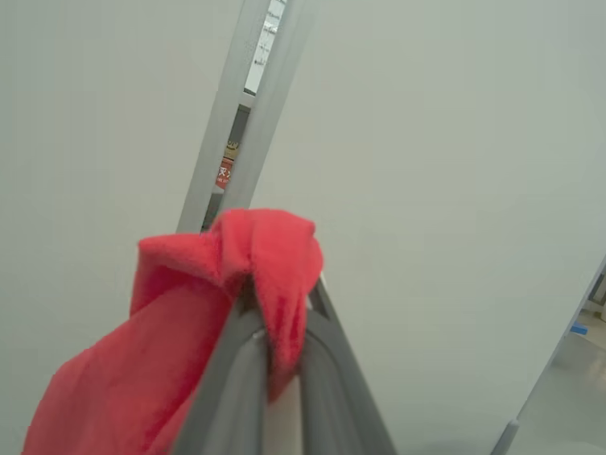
1. Find the depth of pixel (445, 333). No need to be exact. Tell me briefly.
Pixel (445, 333) appears at a camera distance of 33 inches.
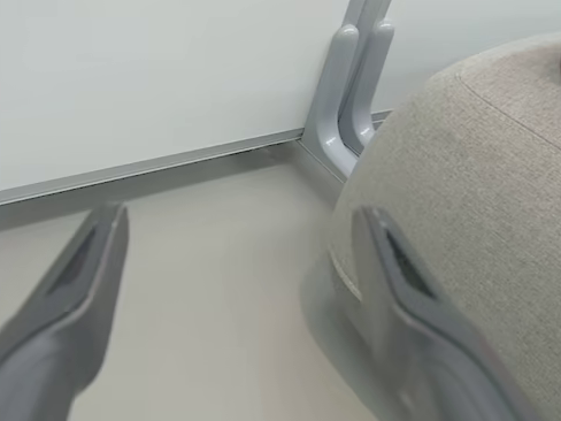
2. Find the depth of pixel (133, 62). No need to be exact. Tell me briefly.
Pixel (133, 62) appears at a camera distance of 23 inches.
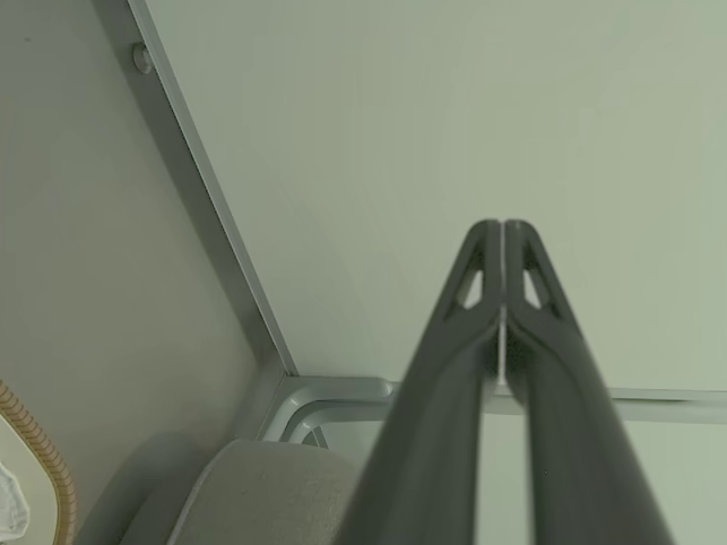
3. Find the depth of pixel (114, 261). No need to be exact. Tell me briefly.
Pixel (114, 261) appears at a camera distance of 29 inches.
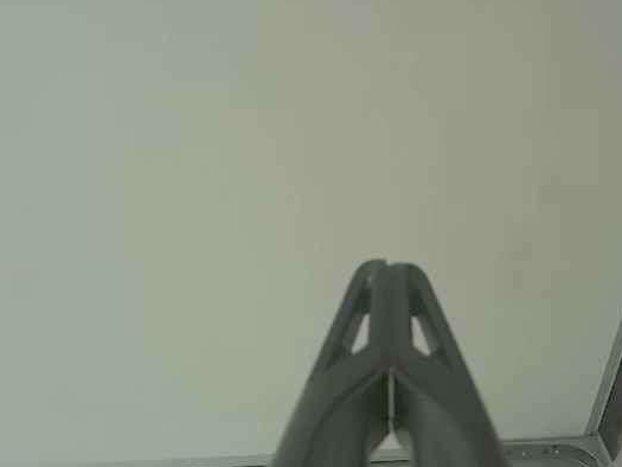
4. Find the depth of pixel (156, 154). No need to be exact. Tell me briefly.
Pixel (156, 154) appears at a camera distance of 26 inches.
